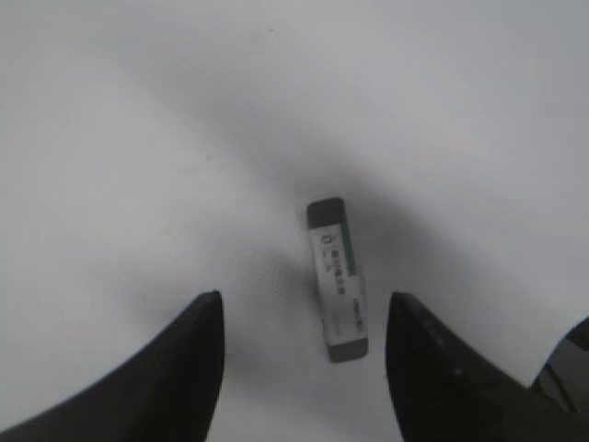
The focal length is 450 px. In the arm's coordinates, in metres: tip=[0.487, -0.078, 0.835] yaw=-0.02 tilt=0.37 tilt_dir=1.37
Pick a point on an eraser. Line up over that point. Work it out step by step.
Eraser: pixel (338, 281)
Spot straight below the gripper: (290, 291)
Gap right in the image ≈ 0.017 m
Gap up in the image ≈ 0.005 m
Image right, in the arm's axes = (cos(yaw), sin(yaw)) = (cos(-0.02), sin(-0.02)) = (1.000, -0.020)
Image up, in the arm's axes = (-sin(yaw), cos(yaw)) = (0.020, 1.000)
Move = gap right × image right + gap up × image up = 0.017 × (1.000, -0.020) + 0.005 × (0.020, 1.000) = (0.017, 0.005) m
New position = tip + move = (0.487, -0.078) + (0.017, 0.005) = (0.504, -0.073) m
Distance to move = √(0.017² + 0.005²) = 0.018 m
Lined up to begin with (within 0.02 m)? 0.018 < 0.02, so yes
